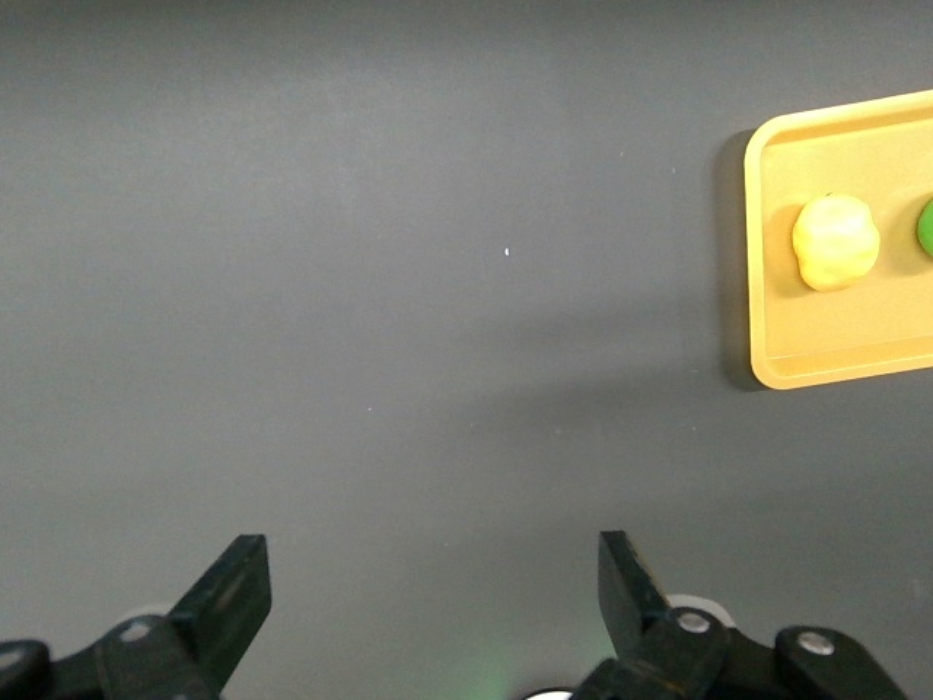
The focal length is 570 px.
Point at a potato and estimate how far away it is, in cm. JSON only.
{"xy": [834, 242], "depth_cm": 50.5}
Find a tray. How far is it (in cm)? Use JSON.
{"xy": [838, 358], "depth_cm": 57.8}
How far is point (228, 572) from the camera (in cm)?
12.7
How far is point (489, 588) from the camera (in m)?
0.656
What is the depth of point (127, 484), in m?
0.620
